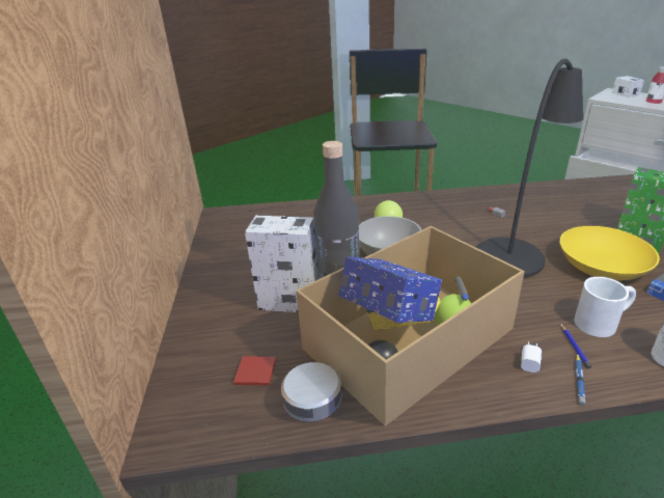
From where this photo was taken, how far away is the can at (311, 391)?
0.652 m

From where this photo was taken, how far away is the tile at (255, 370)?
0.731 m

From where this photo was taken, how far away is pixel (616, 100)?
1.600 m

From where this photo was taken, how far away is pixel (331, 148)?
0.714 m

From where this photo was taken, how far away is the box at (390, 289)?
0.638 m

